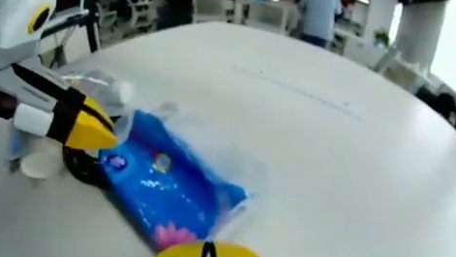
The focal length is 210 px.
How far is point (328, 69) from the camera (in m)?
0.499
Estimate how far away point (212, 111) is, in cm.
29.0
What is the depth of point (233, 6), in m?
2.867
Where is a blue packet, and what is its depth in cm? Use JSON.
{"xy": [177, 200], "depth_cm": 16.0}
